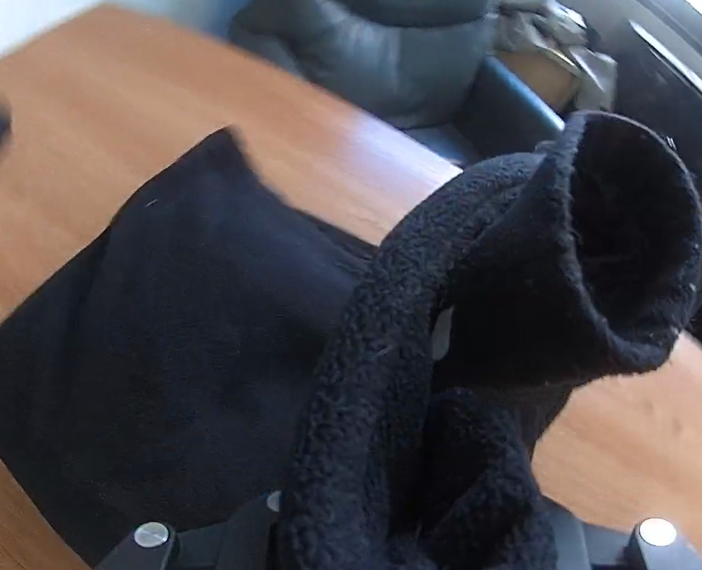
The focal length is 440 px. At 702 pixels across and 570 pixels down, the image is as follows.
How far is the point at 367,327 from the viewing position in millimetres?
72

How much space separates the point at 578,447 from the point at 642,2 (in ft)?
5.924

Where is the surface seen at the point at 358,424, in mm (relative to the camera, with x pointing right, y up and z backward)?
(1, -22, -66)

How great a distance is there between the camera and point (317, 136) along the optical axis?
1.450 feet

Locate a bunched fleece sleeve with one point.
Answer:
(624, 250)

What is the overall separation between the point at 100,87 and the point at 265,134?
0.206 meters

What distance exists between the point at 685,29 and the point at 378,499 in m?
2.092

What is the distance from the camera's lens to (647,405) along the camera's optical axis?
0.389 meters

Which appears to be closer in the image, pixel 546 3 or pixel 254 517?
pixel 254 517

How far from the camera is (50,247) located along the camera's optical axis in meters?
0.291

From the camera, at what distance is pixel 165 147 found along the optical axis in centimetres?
37.3

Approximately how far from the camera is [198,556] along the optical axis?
65mm

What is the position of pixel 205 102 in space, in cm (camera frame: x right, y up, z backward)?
(-15.8, 19.2, -42.2)

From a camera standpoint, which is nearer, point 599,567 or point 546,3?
point 599,567

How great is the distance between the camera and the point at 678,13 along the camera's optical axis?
115.4cm

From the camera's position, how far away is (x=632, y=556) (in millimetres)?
55

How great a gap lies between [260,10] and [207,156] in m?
0.529

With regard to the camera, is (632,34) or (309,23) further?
(632,34)
